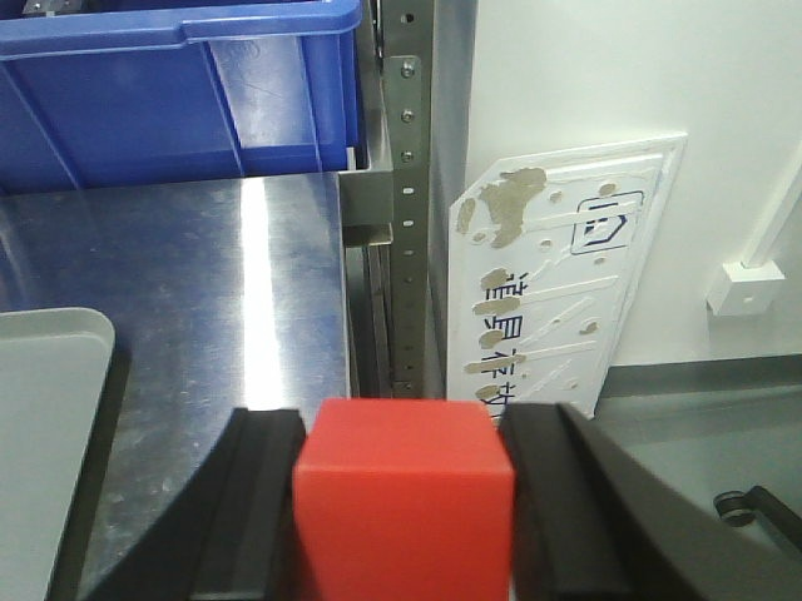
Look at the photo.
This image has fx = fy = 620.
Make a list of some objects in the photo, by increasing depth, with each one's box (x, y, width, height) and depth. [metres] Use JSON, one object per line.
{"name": "gray tray", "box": [0, 308, 114, 293], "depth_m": 0.374}
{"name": "blue plastic bin", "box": [0, 0, 361, 194], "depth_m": 0.447}
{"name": "white worn panel", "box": [466, 0, 336, 364], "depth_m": 0.712}
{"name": "white worn panel", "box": [447, 135, 237, 282], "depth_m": 0.879}

